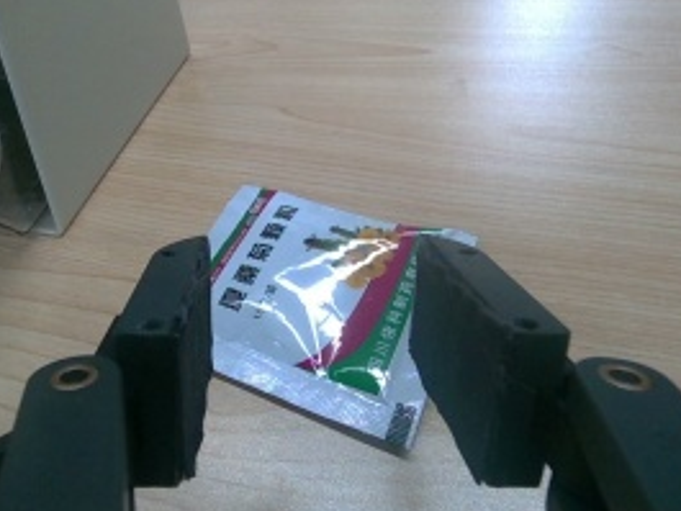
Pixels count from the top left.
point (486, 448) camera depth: 7.8 cm
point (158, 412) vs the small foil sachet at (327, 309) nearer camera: point (158, 412)
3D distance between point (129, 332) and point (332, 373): 9.2 cm
